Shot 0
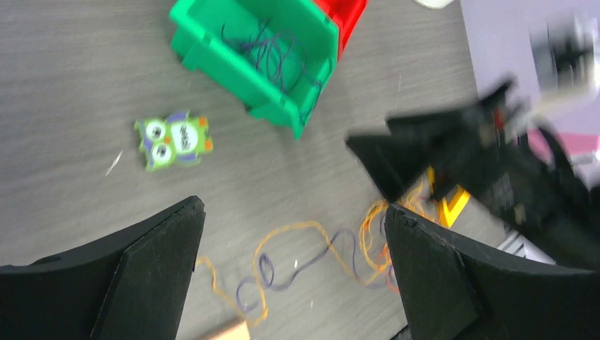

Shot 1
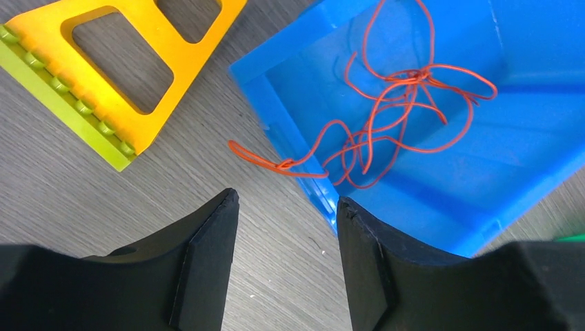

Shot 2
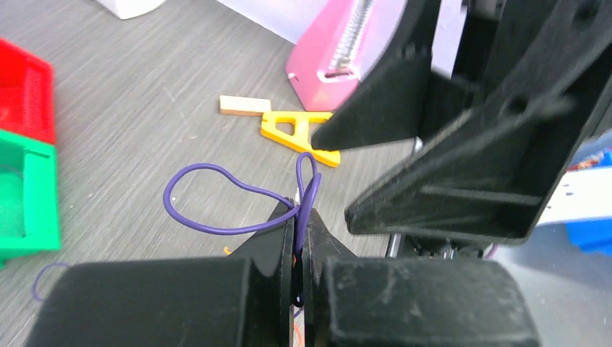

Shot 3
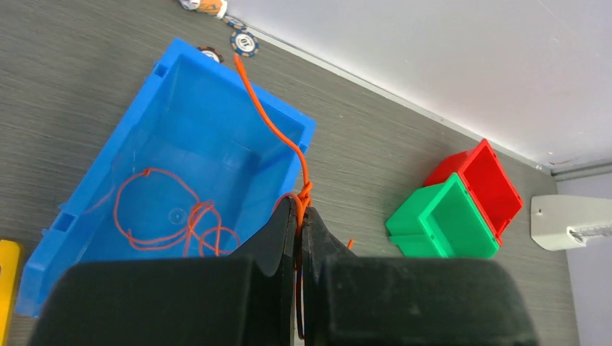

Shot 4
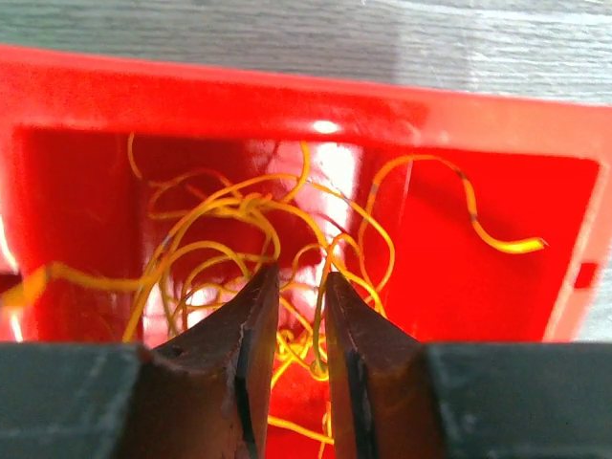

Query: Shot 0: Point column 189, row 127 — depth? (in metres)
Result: Close to 0.316 m.
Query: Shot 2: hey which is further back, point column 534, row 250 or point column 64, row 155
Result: Point column 534, row 250 is the farther one.
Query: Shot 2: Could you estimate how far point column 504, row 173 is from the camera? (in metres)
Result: That's 0.133 m.
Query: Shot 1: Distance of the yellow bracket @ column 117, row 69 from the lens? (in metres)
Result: The camera is 0.191 m from the yellow bracket @ column 117, row 69.
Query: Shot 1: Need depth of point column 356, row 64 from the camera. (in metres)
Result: 0.232 m from the camera.
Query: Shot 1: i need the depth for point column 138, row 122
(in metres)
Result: Maybe 0.188 m.
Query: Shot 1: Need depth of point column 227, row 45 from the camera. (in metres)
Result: Its depth is about 0.207 m.
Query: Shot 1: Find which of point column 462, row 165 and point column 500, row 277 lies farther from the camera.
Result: Point column 462, row 165 is further away.
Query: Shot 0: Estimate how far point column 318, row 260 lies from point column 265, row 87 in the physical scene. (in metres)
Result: Best guess: 0.243 m.
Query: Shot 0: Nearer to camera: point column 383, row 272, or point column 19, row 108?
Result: point column 19, row 108
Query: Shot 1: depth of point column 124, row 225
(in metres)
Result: That's 0.216 m.
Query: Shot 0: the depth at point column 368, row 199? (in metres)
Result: Maybe 0.469 m.
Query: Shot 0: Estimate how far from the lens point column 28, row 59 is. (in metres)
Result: Point column 28, row 59 sits about 0.265 m away.
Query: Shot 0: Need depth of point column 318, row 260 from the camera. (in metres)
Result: Depth: 0.417 m.
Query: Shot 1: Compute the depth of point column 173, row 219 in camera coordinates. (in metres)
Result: Its depth is about 0.225 m.
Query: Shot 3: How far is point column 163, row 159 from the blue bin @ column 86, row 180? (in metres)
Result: They're about 0.132 m apart.
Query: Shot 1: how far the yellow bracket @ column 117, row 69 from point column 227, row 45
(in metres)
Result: Estimated: 0.073 m.
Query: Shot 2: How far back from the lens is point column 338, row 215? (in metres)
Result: About 0.454 m.
